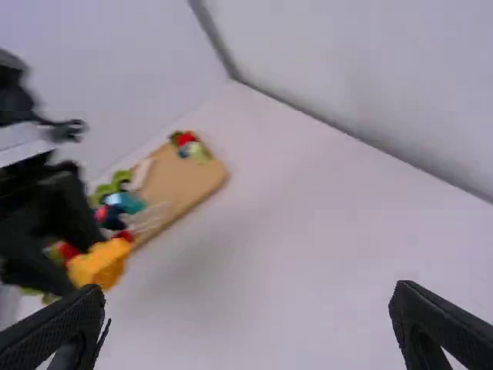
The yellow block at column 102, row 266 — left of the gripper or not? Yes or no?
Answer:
yes
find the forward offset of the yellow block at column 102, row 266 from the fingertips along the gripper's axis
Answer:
about 0.091 m
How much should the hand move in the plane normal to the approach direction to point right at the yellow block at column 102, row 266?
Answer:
left 0.101 m, down 0.065 m
